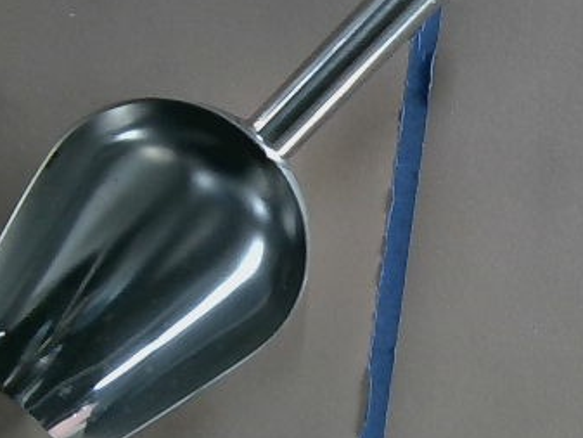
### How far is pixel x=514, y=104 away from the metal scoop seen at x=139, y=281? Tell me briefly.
As the crow flies, pixel x=514, y=104 to the metal scoop seen at x=139, y=281 is 0.157 metres.

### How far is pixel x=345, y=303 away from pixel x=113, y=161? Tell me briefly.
As the crow flies, pixel x=345, y=303 to pixel x=113, y=161 is 0.103 metres.

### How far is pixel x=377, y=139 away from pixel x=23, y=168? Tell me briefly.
As the crow flies, pixel x=377, y=139 to pixel x=23, y=168 is 0.137 metres.

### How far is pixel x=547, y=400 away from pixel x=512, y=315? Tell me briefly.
As the crow flies, pixel x=547, y=400 to pixel x=512, y=315 is 0.039 metres.

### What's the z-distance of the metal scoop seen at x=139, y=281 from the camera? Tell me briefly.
The estimated depth of the metal scoop seen at x=139, y=281 from the camera is 0.294 metres.

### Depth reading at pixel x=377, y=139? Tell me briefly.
Looking through the camera, pixel x=377, y=139 is about 0.314 metres away.

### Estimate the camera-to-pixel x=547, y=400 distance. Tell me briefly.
The camera is separated from pixel x=547, y=400 by 0.315 metres.

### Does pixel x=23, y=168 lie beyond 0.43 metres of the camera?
No

